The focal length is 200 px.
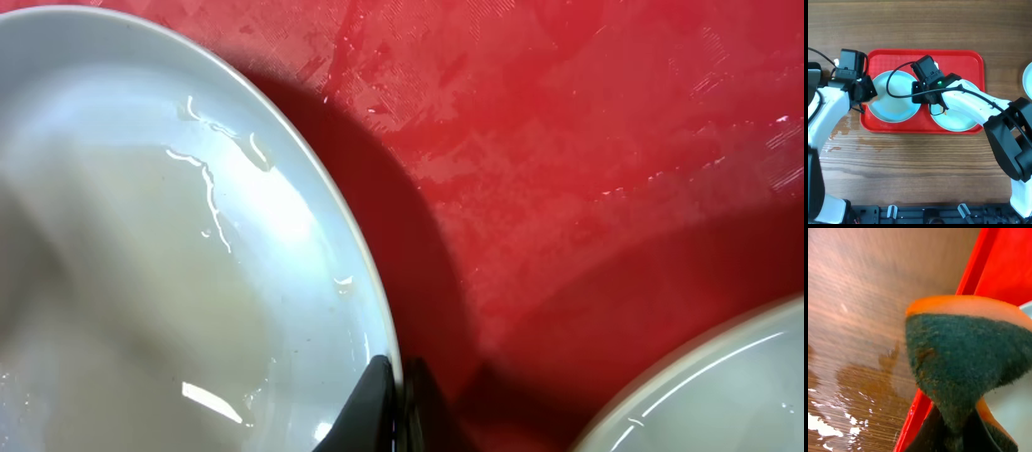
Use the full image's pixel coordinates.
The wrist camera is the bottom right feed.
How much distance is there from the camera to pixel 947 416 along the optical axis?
0.073 m

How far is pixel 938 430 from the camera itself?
67 millimetres

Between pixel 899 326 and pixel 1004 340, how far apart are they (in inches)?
3.66

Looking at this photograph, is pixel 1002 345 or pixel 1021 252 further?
pixel 1021 252

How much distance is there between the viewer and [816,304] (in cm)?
15.4

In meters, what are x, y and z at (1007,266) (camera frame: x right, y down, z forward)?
(0.066, -0.055, 0.143)

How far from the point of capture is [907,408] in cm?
15.7

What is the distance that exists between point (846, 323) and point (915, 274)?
0.060m

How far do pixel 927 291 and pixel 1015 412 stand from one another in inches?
4.53

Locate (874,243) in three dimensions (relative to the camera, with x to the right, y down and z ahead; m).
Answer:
(-0.031, -0.068, 0.149)

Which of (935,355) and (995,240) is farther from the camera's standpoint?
(995,240)

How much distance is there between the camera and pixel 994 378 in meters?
0.073

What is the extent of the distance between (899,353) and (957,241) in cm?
9.3

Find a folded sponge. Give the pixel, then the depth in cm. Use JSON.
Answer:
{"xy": [970, 362], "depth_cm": 7.0}

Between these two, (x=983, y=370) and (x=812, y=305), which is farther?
(x=812, y=305)

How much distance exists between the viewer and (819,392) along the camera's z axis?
15.9cm

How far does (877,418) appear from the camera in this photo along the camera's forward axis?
159 millimetres

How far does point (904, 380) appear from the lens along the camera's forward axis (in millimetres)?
156
